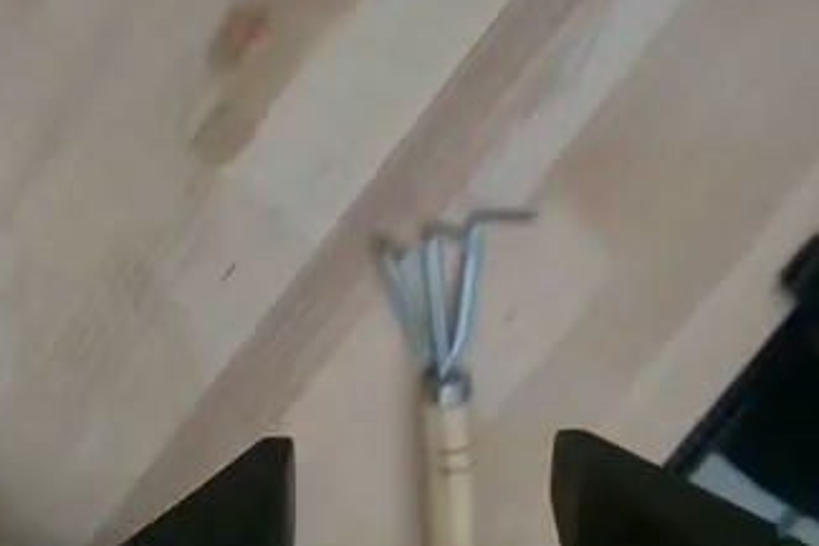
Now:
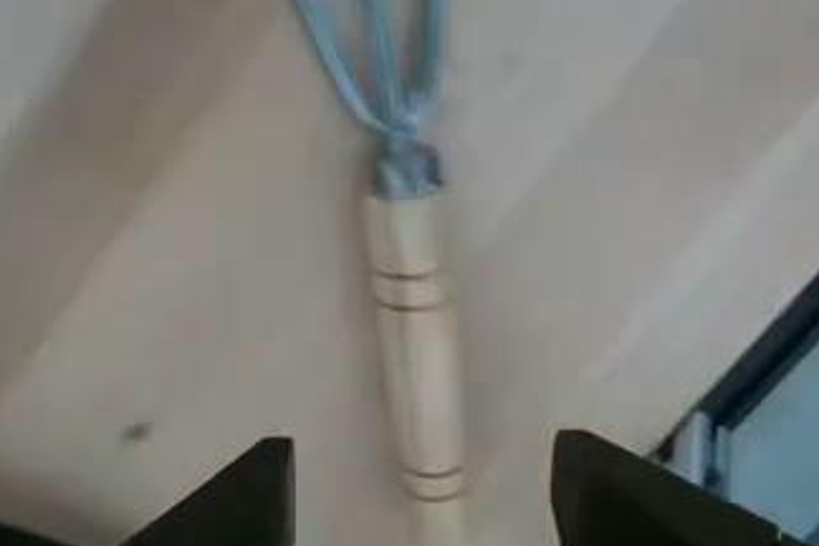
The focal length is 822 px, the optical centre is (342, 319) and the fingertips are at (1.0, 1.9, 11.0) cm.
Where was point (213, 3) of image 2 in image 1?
[341, 296]
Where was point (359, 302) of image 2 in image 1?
[414, 470]
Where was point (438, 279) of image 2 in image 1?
[468, 453]
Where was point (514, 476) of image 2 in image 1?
out of view
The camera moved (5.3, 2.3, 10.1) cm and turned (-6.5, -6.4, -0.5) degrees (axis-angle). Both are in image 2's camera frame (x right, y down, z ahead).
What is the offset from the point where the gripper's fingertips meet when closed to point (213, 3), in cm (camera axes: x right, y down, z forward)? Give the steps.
Match in image 1: (341, 296)
Lens distortion: small
With the camera's turn undone = (341, 296) rotated by (6.5, 6.4, 0.5) degrees = (434, 202)
Shift in x = 434 - 213 = 221 px
Pixels from centre = 434 - 342 = 92 px
Depth = (focal length × move right - pixels from centre × move ahead) / shift = (822 × 5.3 - 92 × 10.1) / 221 = (4356.6 - 929.2) / 221 = 3427.4 / 221 = 15.5 cm
Right of the camera = (x - centre x) × depth / focal length = (213 - 342) × 15.5 / 822 = -2.4 cm
Down from the camera = (y - centre y) × depth / focal length = (3 - 319) × 15.5 / 822 = -6.0 cm
Offset = (right, down, depth) - fingertips = (-2.4, -6.0, 15.5) - (1.0, 1.9, 11.0) = (-3.4, -7.9, 4.5) cm
Between the fingers? no
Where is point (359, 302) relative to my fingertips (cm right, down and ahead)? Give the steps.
Match in image 1: (414, 470)
Lens distortion: small
With the camera's turn undone = (414, 470) rotated by (6.5, 6.4, 0.5) degrees = (505, 378)
Shift in x = 505 - 359 = 146 px
Pixels from centre = 505 - 342 = 163 px
Depth = (focal length × move right - pixels from centre × move ahead) / shift = (822 × 5.3 - 163 × 10.1) / 146 = (4356.6 - 1646.3) / 146 = 2710.3 / 146 = 18.6 cm
Right of the camera = (x - centre x) × depth / focal length = (359 - 342) × 18.6 / 822 = 0.4 cm
Down from the camera = (y - centre y) × depth / focal length = (302 - 319) × 18.6 / 822 = -0.4 cm
Offset = (right, down, depth) - fingertips = (0.4, -0.4, 18.6) - (1.0, 1.9, 11.0) = (-0.6, -2.3, 7.6) cm
Between the fingers? no
